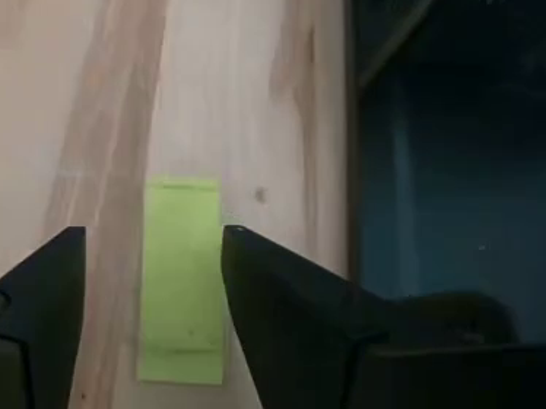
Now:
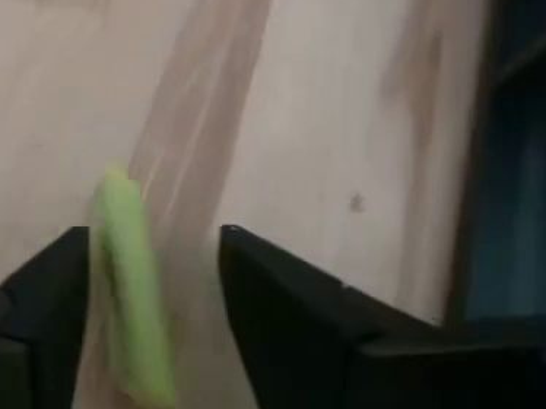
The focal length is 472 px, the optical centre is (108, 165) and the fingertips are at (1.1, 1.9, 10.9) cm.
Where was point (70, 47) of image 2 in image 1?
out of view
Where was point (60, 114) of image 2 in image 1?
out of view
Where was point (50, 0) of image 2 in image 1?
out of view
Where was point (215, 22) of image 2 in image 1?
[116, 46]
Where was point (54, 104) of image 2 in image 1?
out of view
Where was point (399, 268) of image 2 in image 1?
[304, 249]
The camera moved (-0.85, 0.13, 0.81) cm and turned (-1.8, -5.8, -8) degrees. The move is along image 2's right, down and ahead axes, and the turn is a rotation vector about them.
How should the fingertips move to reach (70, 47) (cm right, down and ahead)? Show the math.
Match in image 1: out of view, so can't triangulate
Depth by eye ≈ 13.8 cm
Right of the camera = (x − centre x) × depth / focal length = (70 − 108) × 13.8 / 472 = -1.1 cm
Down from the camera = (y − centre y) × depth / focal length = (47 − 165) × 13.8 / 472 = -3.5 cm
Offset = (right, down, depth) − fingertips = (-1.1, -3.5, 13.8) − (1.1, 1.9, 10.9) = (-2.2, -5.4, 2.9) cm
Is that point where the fingertips would close? no
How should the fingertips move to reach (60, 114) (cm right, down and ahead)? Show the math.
Match in image 1: out of view, so can't triangulate
Depth by eye ≈ 13.0 cm
Right of the camera = (x − centre x) × depth / focal length = (60 − 108) × 13.0 / 472 = -1.3 cm
Down from the camera = (y − centre y) × depth / focal length = (114 − 165) × 13.0 / 472 = -1.4 cm
Offset = (right, down, depth) − fingertips = (-1.3, -1.4, 13.0) − (1.1, 1.9, 10.9) = (-2.4, -3.3, 2.1) cm
Is that point where the fingertips would close? no
